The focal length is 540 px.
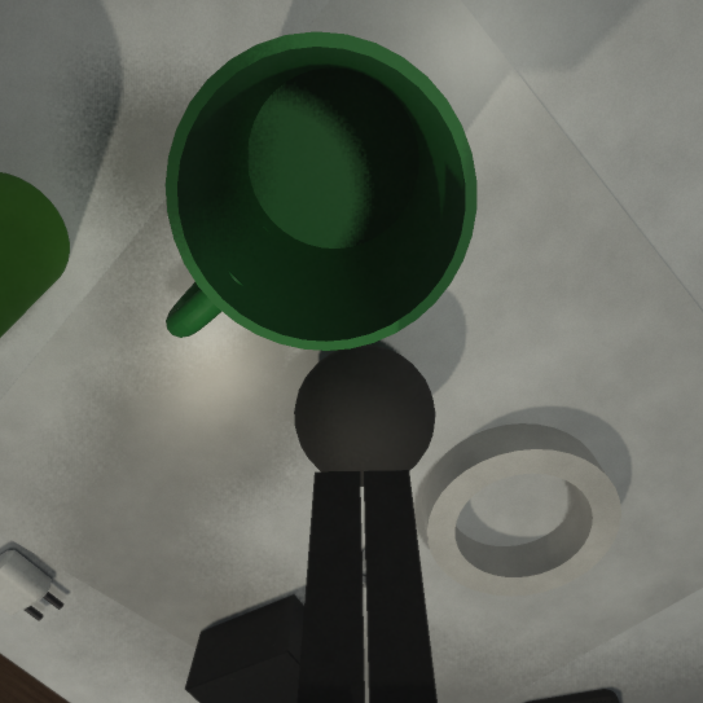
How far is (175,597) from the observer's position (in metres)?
0.356

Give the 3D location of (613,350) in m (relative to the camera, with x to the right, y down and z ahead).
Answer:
(0.136, -0.001, 0.279)

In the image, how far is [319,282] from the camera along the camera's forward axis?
0.204 metres

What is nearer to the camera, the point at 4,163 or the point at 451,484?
the point at 4,163

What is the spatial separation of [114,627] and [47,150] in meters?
0.310

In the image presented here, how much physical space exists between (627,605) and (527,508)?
0.377 ft

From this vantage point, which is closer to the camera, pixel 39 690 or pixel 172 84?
pixel 172 84

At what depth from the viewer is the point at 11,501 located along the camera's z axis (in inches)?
12.64

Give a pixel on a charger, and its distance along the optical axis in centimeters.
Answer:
(18, 584), 32.9 centimeters

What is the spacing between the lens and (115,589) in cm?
35.3

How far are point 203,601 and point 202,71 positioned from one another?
12.41 inches

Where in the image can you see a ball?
[364, 412]

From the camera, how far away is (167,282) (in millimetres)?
262

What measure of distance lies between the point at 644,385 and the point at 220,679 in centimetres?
30.1

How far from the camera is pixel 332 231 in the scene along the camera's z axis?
24.8 cm

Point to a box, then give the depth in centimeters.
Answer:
(250, 660), 32.6 centimeters

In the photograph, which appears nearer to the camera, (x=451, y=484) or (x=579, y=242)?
(x=579, y=242)

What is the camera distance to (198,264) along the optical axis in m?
0.148

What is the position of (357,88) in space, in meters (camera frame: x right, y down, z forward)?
(0.003, -0.109, 0.222)

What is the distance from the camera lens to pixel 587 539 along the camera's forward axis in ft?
0.994

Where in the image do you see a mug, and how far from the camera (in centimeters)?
[319,193], 24.0 centimeters
